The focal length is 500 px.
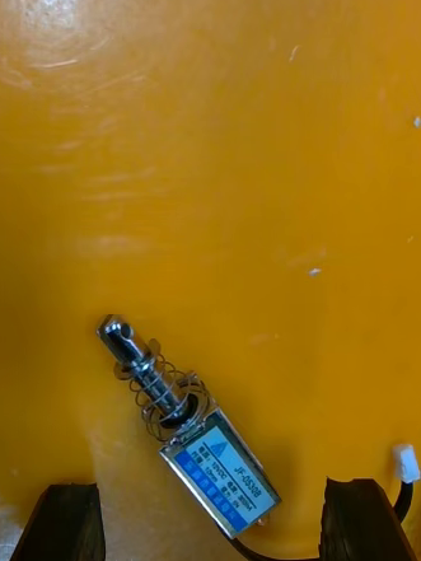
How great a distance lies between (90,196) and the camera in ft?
0.280

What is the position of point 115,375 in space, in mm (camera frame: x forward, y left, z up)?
(97, 18, -18)

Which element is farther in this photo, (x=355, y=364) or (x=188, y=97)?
(x=355, y=364)

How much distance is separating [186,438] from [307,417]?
38 mm

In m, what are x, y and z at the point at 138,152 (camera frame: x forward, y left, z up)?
(0.086, 0.013, 0.022)

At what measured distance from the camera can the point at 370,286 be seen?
113 mm

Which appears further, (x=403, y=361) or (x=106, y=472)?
(x=403, y=361)

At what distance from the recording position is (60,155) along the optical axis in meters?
0.081

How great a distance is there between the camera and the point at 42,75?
0.077m

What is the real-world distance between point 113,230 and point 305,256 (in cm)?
4.0

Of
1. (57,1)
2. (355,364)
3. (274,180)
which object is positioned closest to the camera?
(57,1)

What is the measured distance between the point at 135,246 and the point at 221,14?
4.3 centimetres

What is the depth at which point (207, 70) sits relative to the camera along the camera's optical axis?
0.280 feet

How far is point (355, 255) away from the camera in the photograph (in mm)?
109

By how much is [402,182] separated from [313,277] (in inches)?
1.13

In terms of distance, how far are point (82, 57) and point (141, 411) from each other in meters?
0.066

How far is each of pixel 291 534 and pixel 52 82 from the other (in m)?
0.117

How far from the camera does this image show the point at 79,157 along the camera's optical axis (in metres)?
0.083

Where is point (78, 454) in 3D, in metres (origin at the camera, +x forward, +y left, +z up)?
(0.100, 0.026, -0.034)

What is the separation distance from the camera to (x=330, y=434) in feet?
0.400

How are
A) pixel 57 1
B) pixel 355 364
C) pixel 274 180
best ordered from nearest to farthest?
pixel 57 1
pixel 274 180
pixel 355 364

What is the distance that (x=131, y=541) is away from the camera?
0.111 meters

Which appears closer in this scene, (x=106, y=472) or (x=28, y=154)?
(x=28, y=154)
